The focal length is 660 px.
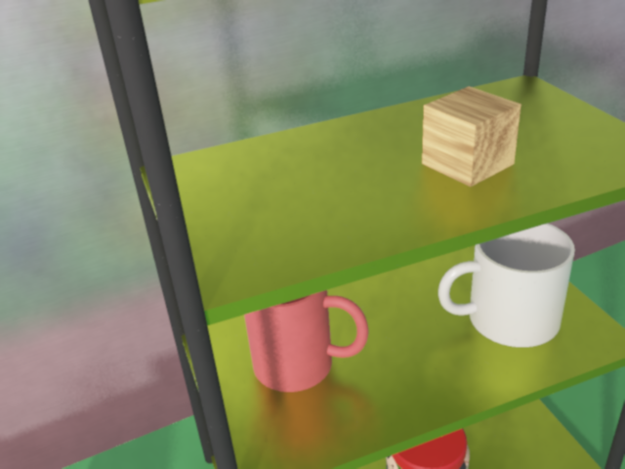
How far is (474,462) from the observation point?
73.8cm

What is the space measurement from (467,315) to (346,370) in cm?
14.0

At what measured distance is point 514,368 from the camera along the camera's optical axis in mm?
594

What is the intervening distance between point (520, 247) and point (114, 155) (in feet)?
1.564

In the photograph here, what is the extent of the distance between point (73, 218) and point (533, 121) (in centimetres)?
54.4

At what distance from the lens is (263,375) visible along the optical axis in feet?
1.941

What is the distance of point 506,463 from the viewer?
0.734 m

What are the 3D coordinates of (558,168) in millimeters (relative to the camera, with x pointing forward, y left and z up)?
(503, -187, 50)

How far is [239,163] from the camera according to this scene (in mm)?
545

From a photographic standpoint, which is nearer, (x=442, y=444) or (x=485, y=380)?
(x=485, y=380)

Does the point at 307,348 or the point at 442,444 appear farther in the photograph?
the point at 442,444

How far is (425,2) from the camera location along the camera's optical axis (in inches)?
34.59

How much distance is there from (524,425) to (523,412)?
0.062 ft

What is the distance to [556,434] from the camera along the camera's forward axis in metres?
0.761

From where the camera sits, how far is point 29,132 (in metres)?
0.736

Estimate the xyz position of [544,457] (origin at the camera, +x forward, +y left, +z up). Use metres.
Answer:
(0.737, -0.259, -0.249)

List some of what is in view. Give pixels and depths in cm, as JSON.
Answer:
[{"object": "block", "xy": [470, 135], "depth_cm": 47.0}, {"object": "mug", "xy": [516, 293], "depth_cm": 58.2}]

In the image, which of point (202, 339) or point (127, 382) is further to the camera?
point (127, 382)
